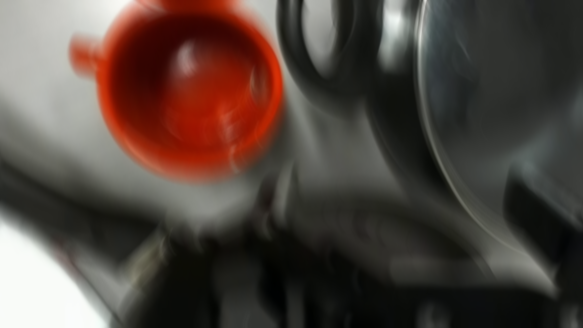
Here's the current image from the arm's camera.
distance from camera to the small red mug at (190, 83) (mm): 266
